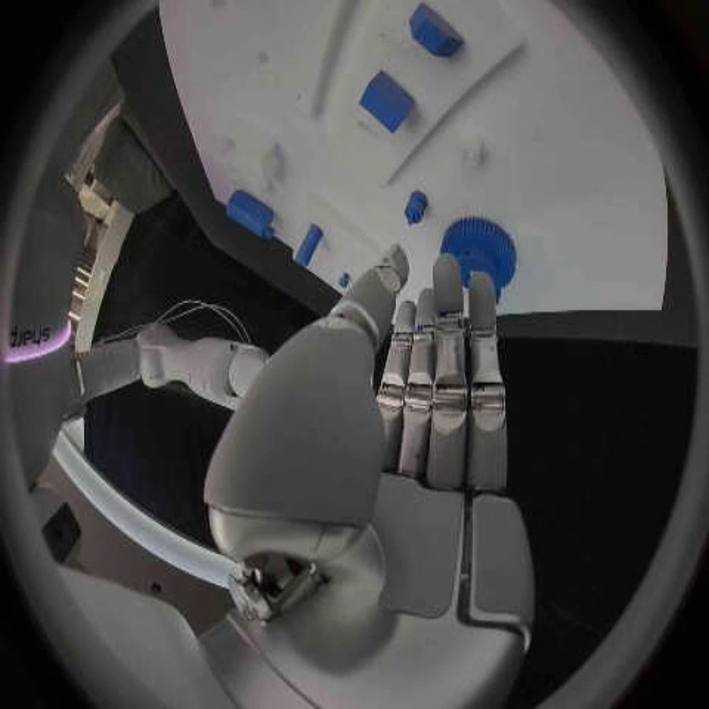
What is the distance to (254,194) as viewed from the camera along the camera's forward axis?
0.209 meters

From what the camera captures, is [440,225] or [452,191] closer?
[452,191]

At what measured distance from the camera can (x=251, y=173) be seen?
0.497 feet

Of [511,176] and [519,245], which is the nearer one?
[511,176]

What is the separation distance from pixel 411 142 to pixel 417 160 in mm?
16

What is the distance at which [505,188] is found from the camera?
8.5 cm

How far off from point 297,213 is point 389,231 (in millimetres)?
121

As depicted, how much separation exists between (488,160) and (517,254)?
69mm

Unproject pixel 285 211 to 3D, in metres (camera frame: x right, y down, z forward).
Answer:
(-0.092, -0.150, 0.225)

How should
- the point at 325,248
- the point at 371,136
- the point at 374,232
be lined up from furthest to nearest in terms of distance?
the point at 325,248 → the point at 374,232 → the point at 371,136

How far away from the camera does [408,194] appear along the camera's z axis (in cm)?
13.1

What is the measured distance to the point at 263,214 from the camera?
0.743 ft

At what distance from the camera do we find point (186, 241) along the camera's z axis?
79.1 cm

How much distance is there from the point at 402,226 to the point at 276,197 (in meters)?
0.158

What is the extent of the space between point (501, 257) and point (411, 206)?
0.074 m

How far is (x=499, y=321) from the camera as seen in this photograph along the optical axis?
0.701ft

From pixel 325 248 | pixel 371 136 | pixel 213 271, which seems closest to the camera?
pixel 371 136

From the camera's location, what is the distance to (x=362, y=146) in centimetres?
11.0

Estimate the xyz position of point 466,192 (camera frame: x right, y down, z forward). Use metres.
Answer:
(0.073, -0.088, 0.105)

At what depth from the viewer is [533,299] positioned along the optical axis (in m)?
0.139

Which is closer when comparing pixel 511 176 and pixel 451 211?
pixel 511 176

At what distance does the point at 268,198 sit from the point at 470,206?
9.11 inches

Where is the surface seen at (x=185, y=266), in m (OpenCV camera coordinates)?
(-0.908, -0.380, 0.790)
